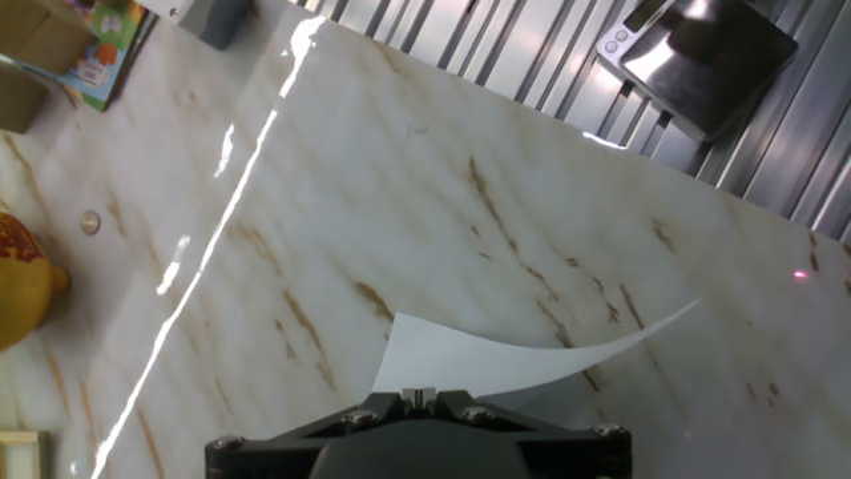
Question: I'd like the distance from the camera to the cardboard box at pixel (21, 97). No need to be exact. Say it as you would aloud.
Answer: sixty-three centimetres

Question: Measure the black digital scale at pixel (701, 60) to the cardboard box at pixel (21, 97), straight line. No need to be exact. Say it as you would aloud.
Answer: sixty-seven centimetres

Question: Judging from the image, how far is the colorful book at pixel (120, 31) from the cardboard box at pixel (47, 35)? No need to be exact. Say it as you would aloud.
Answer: seven centimetres

